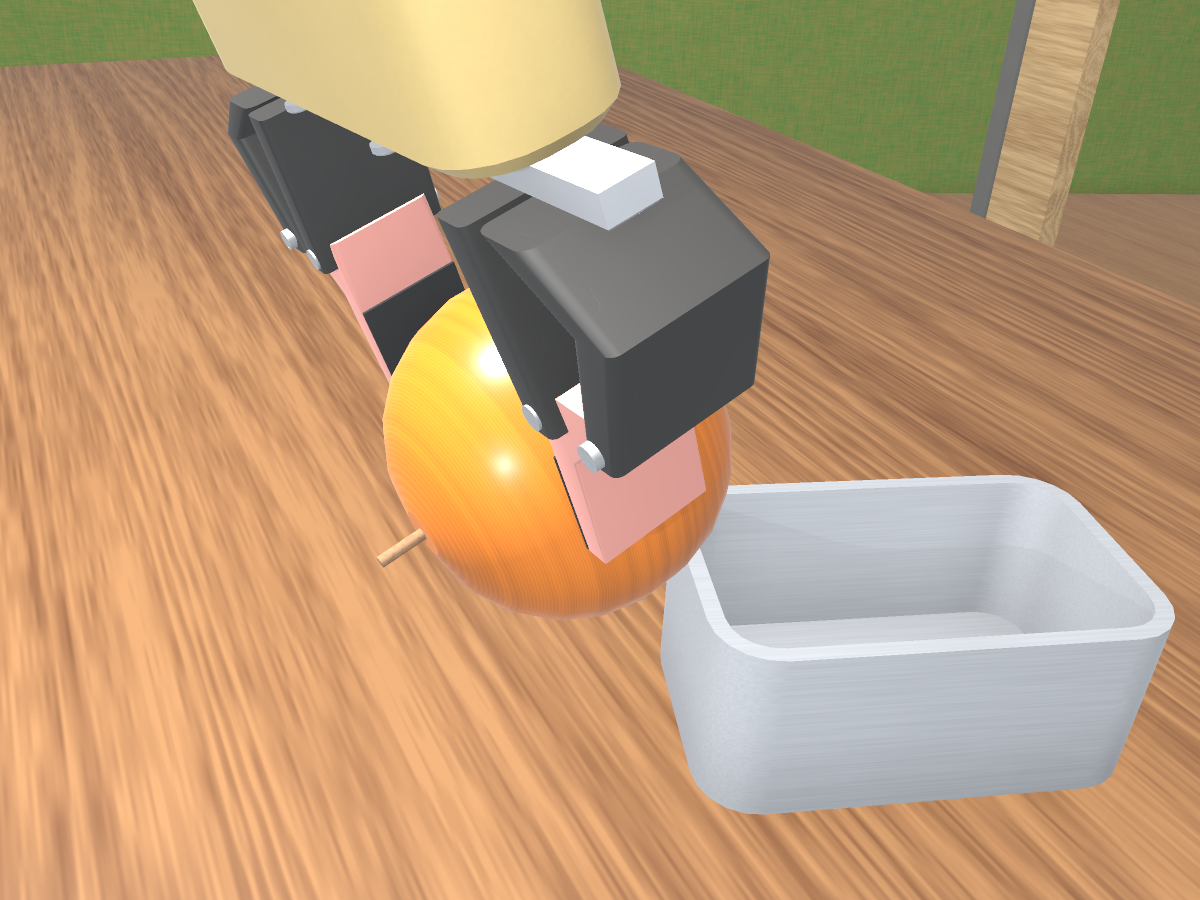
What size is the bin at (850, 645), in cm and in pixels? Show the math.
Actual span ≈ 16.1 cm
Opposite edges: (661, 653), (1168, 633)
Span in the image = √((1168 − 661)² + (653 − 633)²) = 507 px
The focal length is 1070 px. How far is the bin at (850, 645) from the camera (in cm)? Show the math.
Distance = focal length × actual span ÷ span in the image = 1070 × 16.1 ÷ 507 = 34.0 cm
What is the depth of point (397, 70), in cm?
13.0
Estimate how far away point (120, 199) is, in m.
0.822
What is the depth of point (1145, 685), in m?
0.335
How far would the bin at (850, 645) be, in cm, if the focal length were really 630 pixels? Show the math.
Distance = focal length × actual span ÷ span in the image = 630 × 16.1 ÷ 507 = 20.0 cm
